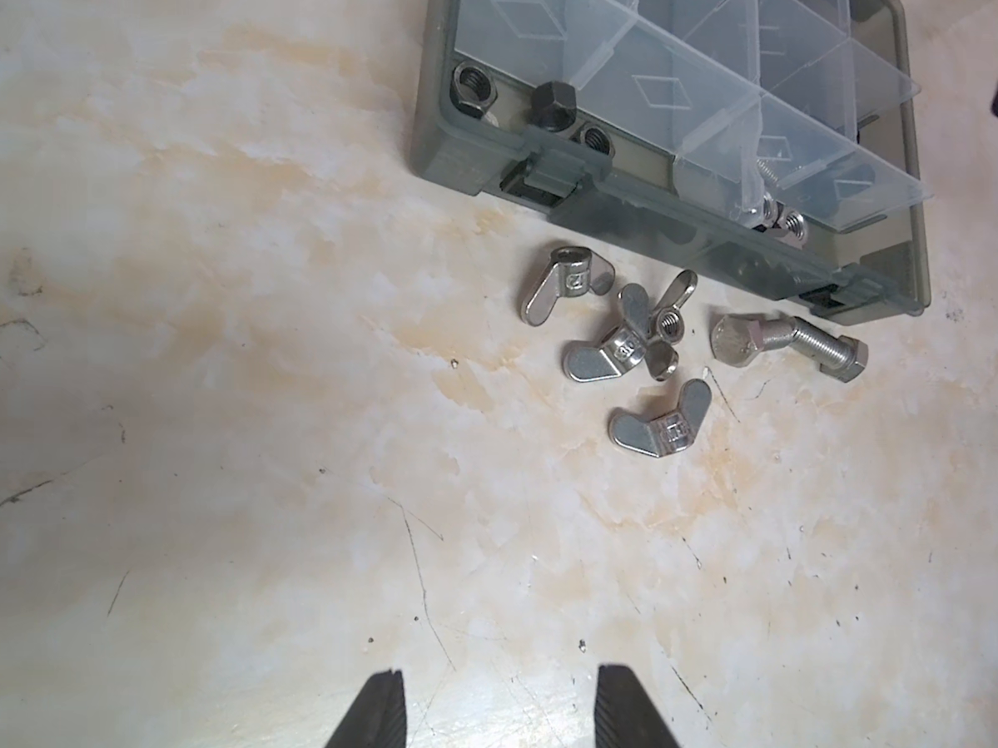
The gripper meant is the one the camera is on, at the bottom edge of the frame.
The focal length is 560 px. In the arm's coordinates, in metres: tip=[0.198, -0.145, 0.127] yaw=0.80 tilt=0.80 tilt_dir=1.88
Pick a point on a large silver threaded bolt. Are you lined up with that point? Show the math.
Large silver threaded bolt: pixel (739, 335)
Spot straight below the gripper: (346, 616)
Error right in the image ≈ 0.188 m
Error up in the image ≈ 0.118 m
Image right, in the arm's axes = (cos(yaw), sin(yaw)) = (cos(0.80), sin(0.80)) = (0.697, 0.717)
Image up, in the arm's axes = (-sin(yaw), cos(yaw)) = (-0.717, 0.697)
Move = error right × image right + error up × image up = 0.188 × (0.697, 0.717) + 0.118 × (-0.717, 0.697) = (0.046, 0.217) m
Target = tip + move = (0.198, -0.145) + (0.046, 0.217) = (0.244, 0.072) m
Distance to move = √(0.046² + 0.217²) = 0.222 m
Lined up (within 0.02 m)? 0.222 ≥ 0.02, so no
